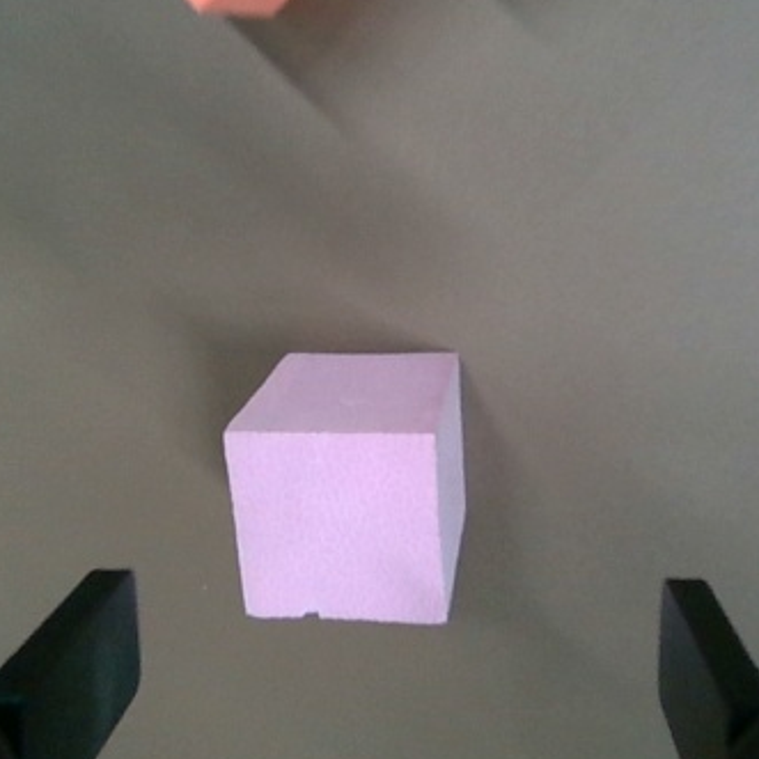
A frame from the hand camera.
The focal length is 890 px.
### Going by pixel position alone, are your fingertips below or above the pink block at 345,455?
Below.

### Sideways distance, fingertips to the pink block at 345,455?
Left: 0.019 metres.

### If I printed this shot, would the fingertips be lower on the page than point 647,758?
No.

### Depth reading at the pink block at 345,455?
0.237 metres.

